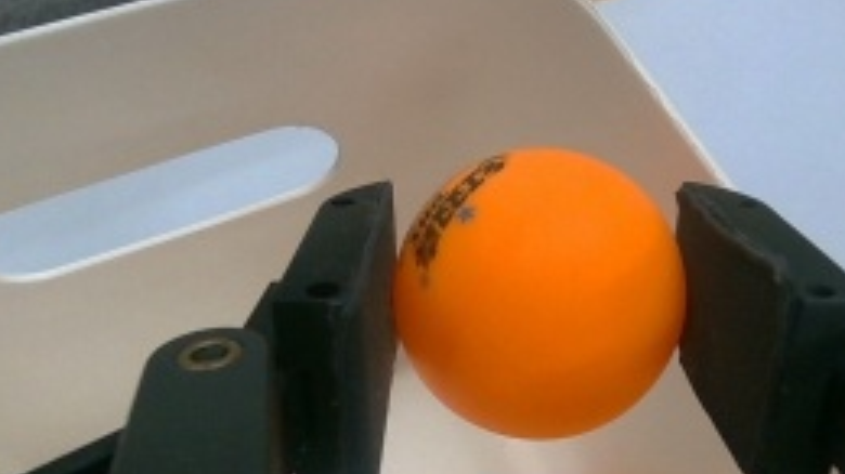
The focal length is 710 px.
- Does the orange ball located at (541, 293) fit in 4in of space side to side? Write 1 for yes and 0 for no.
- 1
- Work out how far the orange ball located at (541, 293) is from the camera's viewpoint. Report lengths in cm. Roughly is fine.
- 10cm
